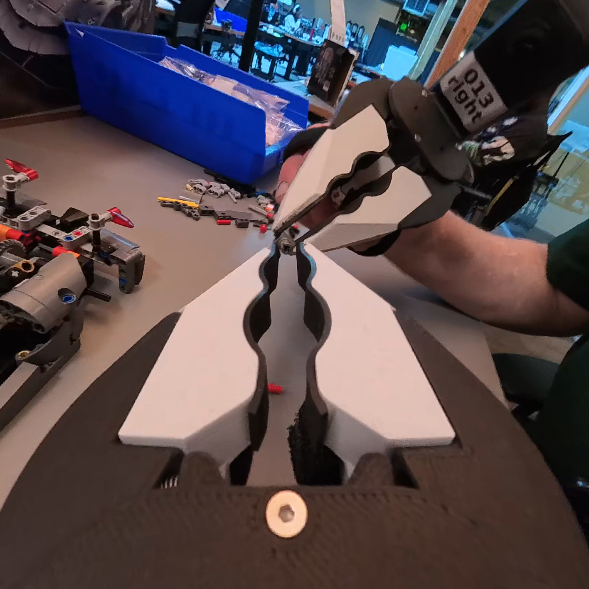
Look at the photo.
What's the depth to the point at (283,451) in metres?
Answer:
0.199
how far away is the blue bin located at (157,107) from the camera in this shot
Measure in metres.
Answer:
0.420
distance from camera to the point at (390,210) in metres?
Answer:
0.178
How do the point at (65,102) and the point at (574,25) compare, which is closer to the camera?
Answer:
point at (574,25)
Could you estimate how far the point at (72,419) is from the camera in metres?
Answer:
0.067
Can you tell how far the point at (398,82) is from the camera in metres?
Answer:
0.203
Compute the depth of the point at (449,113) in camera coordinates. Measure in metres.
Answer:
0.221
